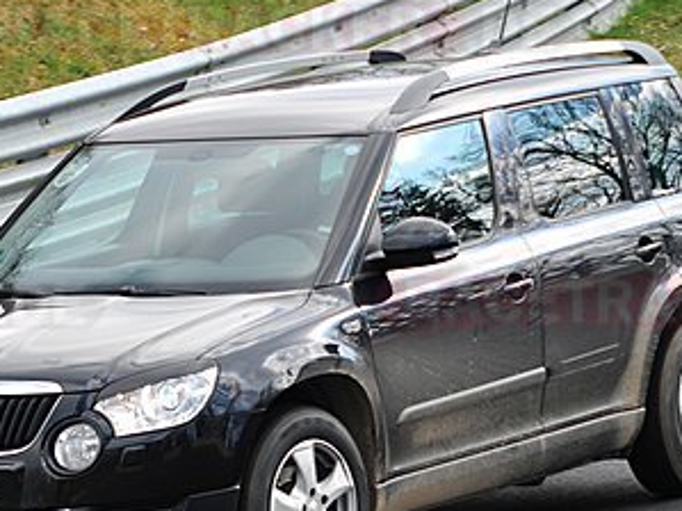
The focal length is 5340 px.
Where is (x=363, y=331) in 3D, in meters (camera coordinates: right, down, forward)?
(0.08, 0.27, 19.14)

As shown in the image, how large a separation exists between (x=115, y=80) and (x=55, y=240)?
36.1 feet

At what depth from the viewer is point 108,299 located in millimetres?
19318

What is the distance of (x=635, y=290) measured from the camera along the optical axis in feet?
70.4

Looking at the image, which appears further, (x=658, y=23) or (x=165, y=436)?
(x=658, y=23)

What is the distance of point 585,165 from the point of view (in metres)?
21.7

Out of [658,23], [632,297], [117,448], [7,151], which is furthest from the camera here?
[658,23]

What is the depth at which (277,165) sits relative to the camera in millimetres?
20306

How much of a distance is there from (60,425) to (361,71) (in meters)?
4.48

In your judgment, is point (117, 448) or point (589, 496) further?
point (589, 496)

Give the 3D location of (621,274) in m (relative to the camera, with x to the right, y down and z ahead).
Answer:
(1.12, 0.08, 21.38)

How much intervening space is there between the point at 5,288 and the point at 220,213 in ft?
2.81

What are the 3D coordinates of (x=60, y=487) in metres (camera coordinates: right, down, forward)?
(-0.94, 0.77, 17.77)

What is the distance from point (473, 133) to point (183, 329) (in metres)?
2.72

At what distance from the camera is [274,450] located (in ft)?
59.5

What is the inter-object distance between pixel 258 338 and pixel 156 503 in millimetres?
839

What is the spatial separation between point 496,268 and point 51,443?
119 inches

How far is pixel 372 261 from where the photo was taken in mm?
19507

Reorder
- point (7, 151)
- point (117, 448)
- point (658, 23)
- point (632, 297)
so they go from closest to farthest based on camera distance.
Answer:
1. point (117, 448)
2. point (632, 297)
3. point (7, 151)
4. point (658, 23)

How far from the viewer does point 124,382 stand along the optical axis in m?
17.9

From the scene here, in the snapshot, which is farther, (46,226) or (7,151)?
(7,151)

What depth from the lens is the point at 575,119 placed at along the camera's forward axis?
71.4ft

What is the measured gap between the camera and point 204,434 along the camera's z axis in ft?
58.5
